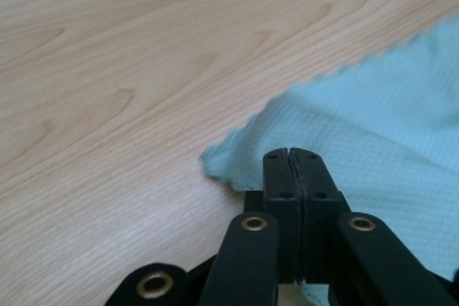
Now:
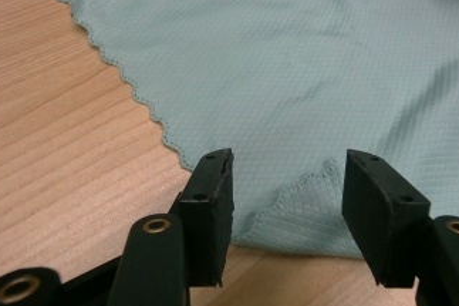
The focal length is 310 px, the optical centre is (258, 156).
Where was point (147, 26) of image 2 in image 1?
hidden
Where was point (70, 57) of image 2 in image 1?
[198, 224]
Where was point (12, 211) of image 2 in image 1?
out of view
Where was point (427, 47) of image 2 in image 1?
out of view
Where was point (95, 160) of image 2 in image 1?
out of view
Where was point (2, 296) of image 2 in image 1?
on the gripper
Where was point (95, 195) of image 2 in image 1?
out of view
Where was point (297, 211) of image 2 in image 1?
out of view
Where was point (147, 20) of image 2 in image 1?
hidden
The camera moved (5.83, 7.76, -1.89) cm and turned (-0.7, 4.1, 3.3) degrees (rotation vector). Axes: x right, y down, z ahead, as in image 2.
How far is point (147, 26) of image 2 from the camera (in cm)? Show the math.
In image 1: hidden, so can't triangulate
Estimated depth ≈ 16.3 cm
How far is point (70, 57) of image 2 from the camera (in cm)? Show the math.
In image 1: (198, 224)
Lens distortion: small
Corrected for the turn = (198, 224) rotated by (0.7, -4.1, -3.3) degrees = (179, 225)
Parallax in y = 225 − 57 = 168 px
Pixels from centre = 225 − 156 = 69 px
Depth = (focal length × move down − pixels from centre × move ahead) ÷ parallax = (310 × 7.76 − 69 × (-1.89)) ÷ 168 = (2405.6 − (-130.41)) ÷ 168 = 2536.01 ÷ 168 = 15.1 cm
